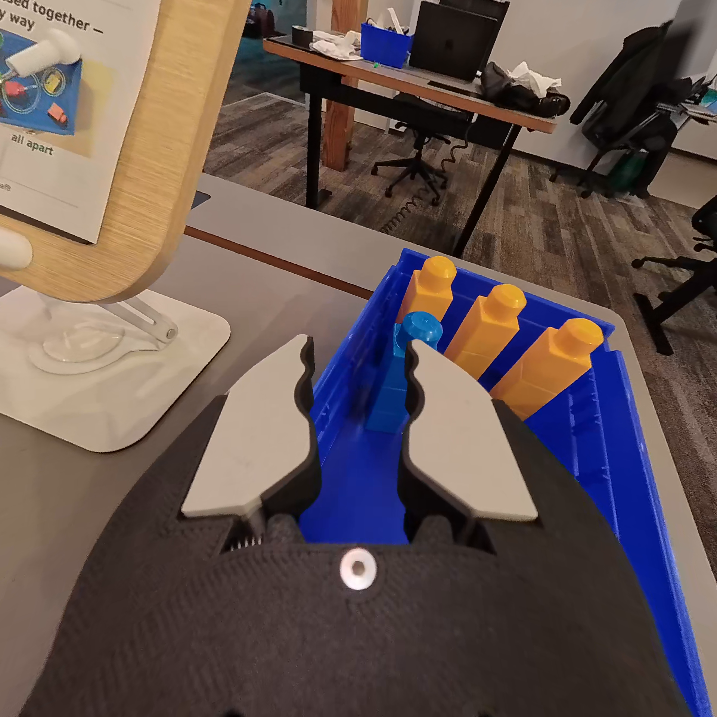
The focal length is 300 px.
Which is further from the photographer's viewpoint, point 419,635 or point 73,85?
point 73,85

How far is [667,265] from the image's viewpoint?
2.29m

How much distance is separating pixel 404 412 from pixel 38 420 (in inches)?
11.78

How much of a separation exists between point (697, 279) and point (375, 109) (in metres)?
1.94

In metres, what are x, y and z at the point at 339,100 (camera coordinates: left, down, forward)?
(0.085, -1.145, 1.334)

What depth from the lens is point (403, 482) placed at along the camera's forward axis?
3.00 inches

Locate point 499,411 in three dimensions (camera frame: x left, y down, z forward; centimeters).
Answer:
(-4.1, 1.6, 8.9)

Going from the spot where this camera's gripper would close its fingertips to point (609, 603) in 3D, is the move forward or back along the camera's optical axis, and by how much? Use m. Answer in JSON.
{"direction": "back", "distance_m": 0.095}

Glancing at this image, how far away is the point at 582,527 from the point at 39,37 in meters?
0.25

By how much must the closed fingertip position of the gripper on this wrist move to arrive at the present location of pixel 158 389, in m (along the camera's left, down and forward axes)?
(0.184, 0.036, 0.131)

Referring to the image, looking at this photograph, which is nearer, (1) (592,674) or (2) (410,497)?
(1) (592,674)

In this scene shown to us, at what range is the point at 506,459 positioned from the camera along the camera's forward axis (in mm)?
74

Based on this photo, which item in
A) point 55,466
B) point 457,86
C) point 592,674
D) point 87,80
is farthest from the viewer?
point 457,86

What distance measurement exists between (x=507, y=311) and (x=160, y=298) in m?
0.36

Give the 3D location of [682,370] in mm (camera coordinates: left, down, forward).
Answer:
(-1785, 65, 1658)

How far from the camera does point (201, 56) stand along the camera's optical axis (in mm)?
120

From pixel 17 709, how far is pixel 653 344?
2515mm

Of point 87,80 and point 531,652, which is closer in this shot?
point 531,652

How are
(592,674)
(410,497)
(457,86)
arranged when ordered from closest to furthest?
(592,674), (410,497), (457,86)

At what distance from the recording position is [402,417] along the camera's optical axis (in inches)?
10.25

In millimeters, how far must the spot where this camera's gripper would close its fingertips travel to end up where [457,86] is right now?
1664

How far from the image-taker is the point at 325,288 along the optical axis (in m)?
0.41

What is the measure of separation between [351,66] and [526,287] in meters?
1.27

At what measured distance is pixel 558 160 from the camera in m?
3.51

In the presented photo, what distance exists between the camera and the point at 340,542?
8.96 inches

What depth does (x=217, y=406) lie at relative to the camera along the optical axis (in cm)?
8.9

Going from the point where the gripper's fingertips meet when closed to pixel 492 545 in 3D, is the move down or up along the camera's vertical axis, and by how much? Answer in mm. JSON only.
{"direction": "down", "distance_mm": 43}
